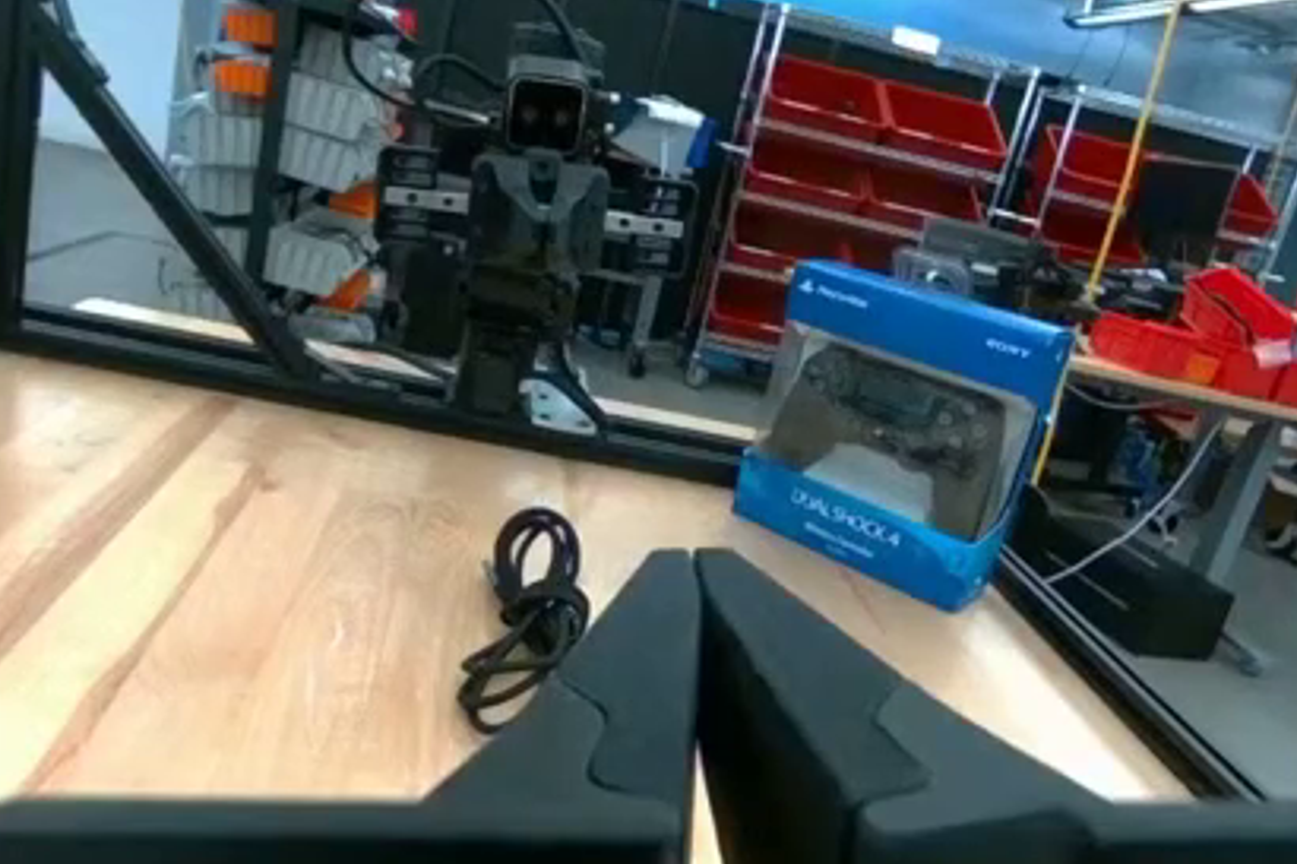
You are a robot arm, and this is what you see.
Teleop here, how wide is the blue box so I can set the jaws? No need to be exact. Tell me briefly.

Just about 17 centimetres.

